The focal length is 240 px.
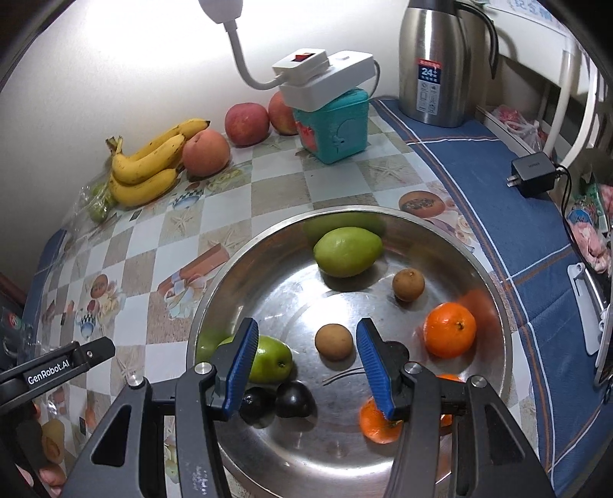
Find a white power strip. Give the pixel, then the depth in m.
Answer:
(326, 75), 0.174 m

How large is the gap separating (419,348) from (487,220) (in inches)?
6.45

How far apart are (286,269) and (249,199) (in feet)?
0.366

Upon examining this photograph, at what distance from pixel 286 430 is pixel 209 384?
0.354 feet

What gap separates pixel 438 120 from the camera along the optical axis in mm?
291

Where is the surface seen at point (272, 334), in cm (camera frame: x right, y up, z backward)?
(-2.7, -5.7, -18.2)

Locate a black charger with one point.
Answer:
(533,172)

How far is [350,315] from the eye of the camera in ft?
0.589

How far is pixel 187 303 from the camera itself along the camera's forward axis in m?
0.210

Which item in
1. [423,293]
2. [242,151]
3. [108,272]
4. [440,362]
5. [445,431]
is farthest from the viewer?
[242,151]

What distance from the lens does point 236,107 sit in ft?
0.990

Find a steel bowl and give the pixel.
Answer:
(494, 303)

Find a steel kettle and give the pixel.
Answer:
(437, 61)

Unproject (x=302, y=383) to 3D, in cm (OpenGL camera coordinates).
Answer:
(-0.2, -8.9, -15.9)

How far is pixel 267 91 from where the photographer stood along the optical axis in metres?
0.330

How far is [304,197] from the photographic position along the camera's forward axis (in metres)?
0.251

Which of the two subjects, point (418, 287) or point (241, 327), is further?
point (418, 287)

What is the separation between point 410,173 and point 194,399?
0.288 meters

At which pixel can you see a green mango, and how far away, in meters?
(347,251), 0.172 meters

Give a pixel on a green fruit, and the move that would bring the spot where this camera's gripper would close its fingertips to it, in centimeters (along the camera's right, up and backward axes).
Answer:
[270, 360], offset (-2.4, -2.6, -1.2)

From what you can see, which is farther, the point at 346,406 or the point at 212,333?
the point at 212,333

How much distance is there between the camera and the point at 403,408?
0.190ft

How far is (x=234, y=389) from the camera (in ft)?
0.238
